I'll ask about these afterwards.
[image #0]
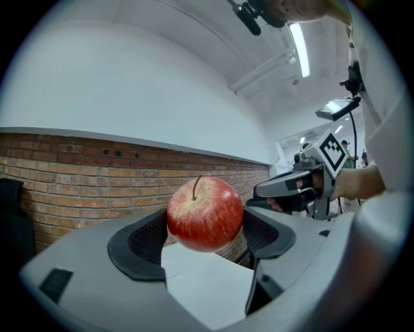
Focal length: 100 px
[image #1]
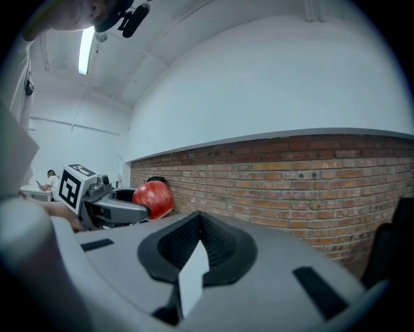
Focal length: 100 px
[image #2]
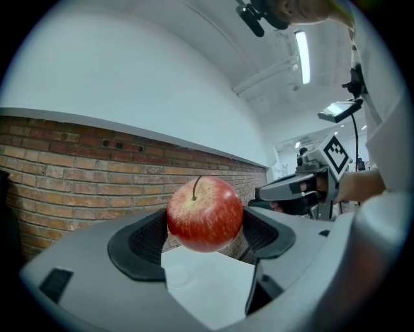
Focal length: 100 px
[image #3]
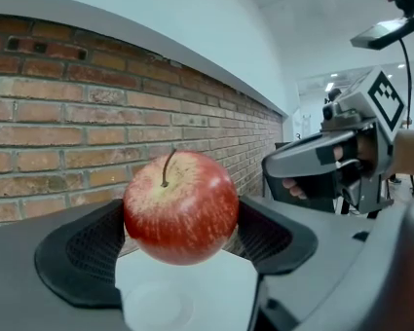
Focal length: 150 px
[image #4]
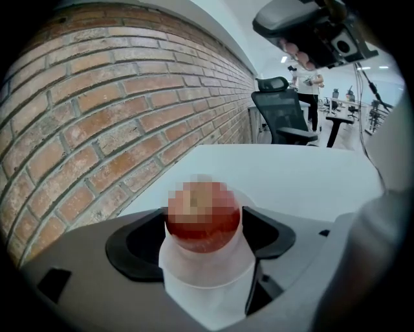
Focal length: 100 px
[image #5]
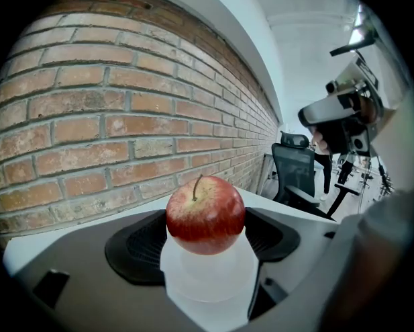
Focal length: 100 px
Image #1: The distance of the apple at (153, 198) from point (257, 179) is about 60 cm.
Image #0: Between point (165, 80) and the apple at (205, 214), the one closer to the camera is the apple at (205, 214).
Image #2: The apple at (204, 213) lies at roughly 6 cm from the camera.
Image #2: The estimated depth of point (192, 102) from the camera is 66 cm.
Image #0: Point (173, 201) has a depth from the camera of 8 cm.
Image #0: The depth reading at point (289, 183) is 12 cm.
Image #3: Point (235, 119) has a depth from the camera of 95 cm.
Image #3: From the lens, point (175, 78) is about 51 cm away.
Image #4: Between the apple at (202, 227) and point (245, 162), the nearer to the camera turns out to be the apple at (202, 227).
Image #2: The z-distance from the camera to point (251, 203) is 99 cm.
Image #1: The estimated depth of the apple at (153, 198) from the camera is 15 cm.
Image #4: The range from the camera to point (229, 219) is 7 cm.
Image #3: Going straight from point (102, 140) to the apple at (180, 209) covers 38 cm.
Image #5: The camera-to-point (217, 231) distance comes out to 6 cm.
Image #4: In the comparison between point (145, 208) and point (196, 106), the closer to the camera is point (145, 208).
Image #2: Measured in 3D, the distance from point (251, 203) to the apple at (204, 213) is 113 cm.
